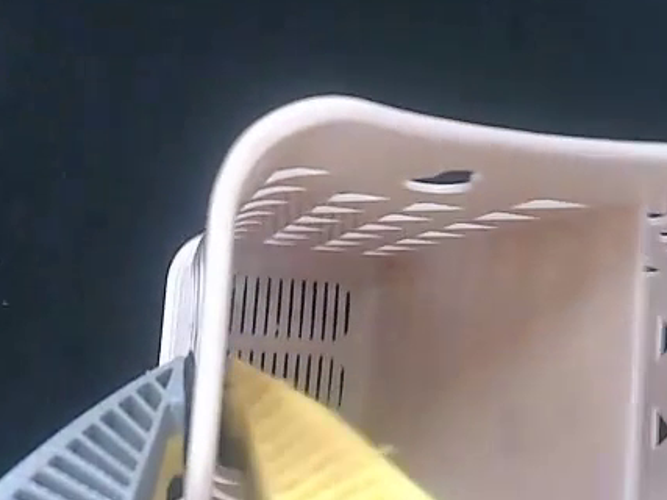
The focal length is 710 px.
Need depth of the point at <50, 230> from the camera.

Approx. 0.28m.

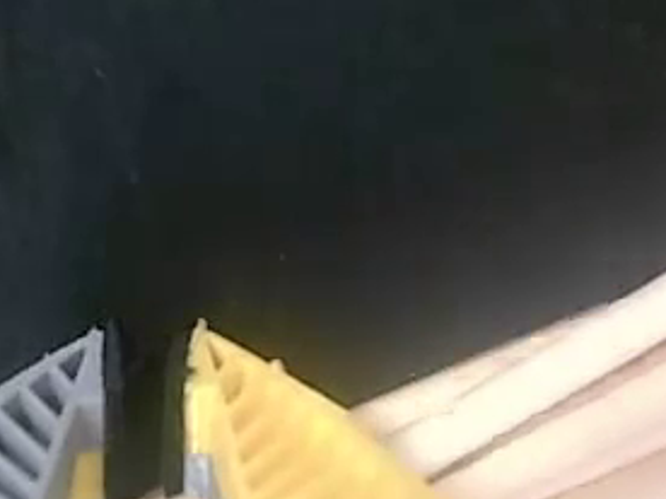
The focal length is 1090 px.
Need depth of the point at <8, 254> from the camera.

Approx. 0.14m.

